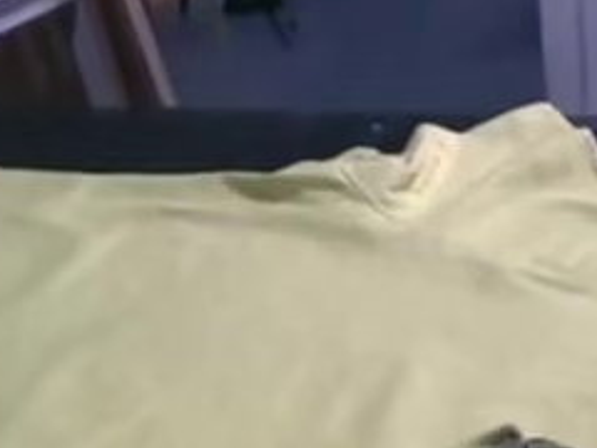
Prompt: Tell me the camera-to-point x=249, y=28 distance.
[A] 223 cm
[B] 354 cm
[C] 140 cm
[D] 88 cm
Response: B

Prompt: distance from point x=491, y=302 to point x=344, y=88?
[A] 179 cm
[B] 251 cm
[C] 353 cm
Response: B

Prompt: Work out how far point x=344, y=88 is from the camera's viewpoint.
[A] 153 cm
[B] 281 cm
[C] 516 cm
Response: B

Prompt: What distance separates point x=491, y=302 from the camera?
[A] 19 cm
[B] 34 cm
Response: B

